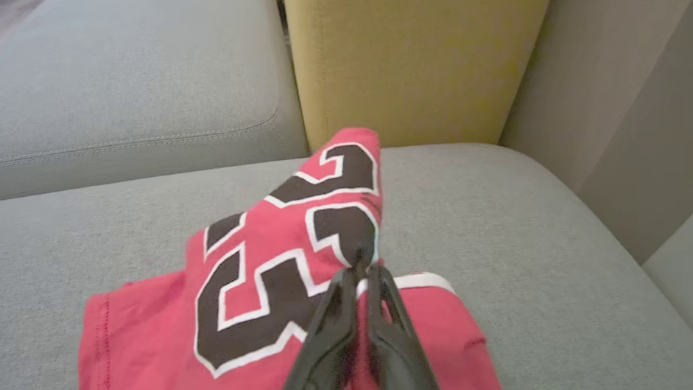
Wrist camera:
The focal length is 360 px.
What's the camera depth reading for the spot at pixel <400, 91>, in centimeters? No need to be exact.

About 48 cm

Between the spot at pixel <54, 371> and the spot at pixel <155, 221>, which is further from where the shot was taken?

The spot at pixel <155, 221>

Of the two, the spot at pixel <4, 344> and the spot at pixel <409, 68>, which one is farther back?

The spot at pixel <409, 68>

Measure the spot at pixel <155, 221> to the spot at pixel <400, 91>, straight line. Give it in centimeters. No need to be exact.

About 32 cm

depth of the spot at pixel <389, 104>
Give it in centimeters. No need to be exact.

About 49 cm

